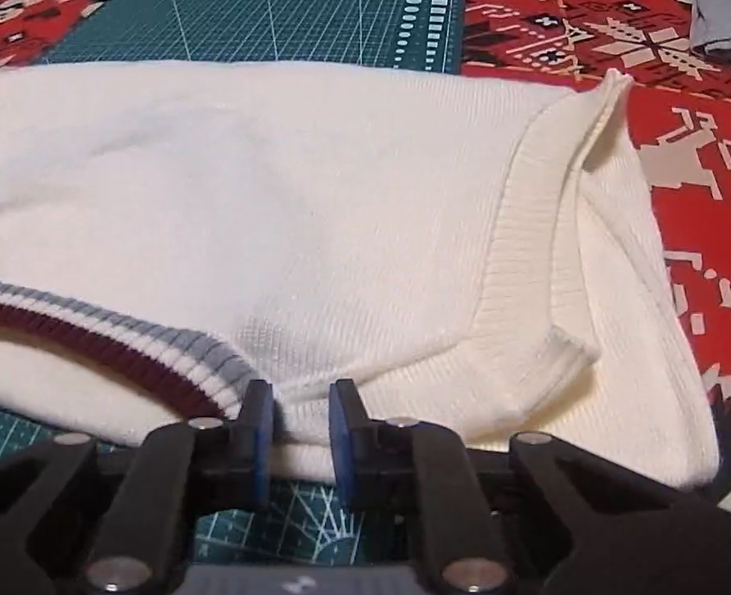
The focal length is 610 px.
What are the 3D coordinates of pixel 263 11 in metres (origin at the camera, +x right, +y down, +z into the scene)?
(-0.071, -0.209, 0.407)

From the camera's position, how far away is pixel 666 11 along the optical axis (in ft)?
1.324

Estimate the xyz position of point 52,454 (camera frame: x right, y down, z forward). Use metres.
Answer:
(-0.043, 0.023, 0.076)

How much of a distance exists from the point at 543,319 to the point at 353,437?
0.114 metres

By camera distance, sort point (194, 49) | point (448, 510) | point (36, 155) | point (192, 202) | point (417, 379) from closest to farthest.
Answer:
point (448, 510)
point (417, 379)
point (192, 202)
point (36, 155)
point (194, 49)

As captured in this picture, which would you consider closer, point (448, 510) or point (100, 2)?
point (448, 510)

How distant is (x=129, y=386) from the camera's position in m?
0.185

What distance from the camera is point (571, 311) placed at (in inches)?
7.83

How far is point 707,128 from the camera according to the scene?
0.957ft

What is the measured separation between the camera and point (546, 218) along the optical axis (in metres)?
0.228

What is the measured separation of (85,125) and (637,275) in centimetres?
26.8

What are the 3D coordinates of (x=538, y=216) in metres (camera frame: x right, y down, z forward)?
(0.068, -0.030, 0.229)

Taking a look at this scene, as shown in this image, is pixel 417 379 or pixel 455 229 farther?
pixel 455 229

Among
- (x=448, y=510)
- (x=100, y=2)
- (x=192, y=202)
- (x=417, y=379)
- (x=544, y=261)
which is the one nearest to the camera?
(x=448, y=510)

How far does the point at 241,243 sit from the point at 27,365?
92 millimetres

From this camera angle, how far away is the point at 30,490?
0.065m

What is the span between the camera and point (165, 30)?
391 mm

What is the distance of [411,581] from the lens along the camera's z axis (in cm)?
5.7

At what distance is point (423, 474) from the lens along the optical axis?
0.265ft

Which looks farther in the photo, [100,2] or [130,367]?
[100,2]

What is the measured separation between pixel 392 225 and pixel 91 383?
0.123 meters

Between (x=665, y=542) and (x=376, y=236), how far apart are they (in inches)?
6.94

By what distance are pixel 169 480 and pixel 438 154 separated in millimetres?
206
